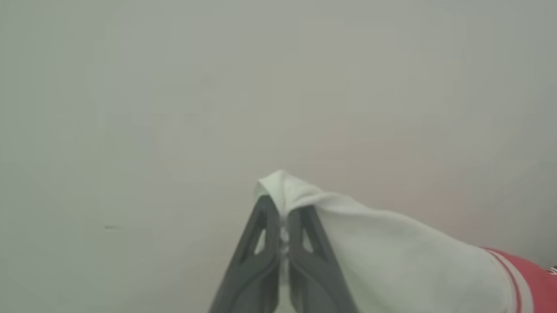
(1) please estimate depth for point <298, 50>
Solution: It's roughly 36.0cm from the lens.
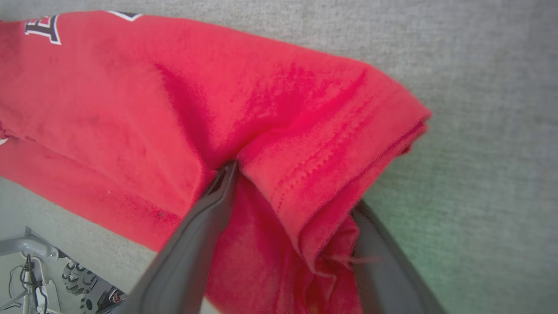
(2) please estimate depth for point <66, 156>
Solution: It's roughly 14.7cm from the lens.
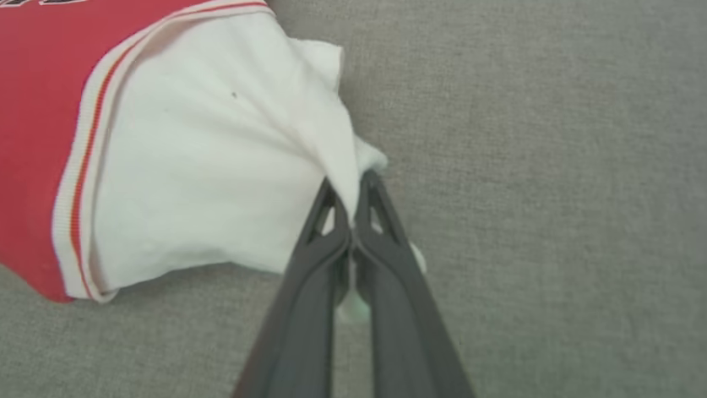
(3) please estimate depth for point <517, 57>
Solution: It's roughly 19.9cm from the lens.
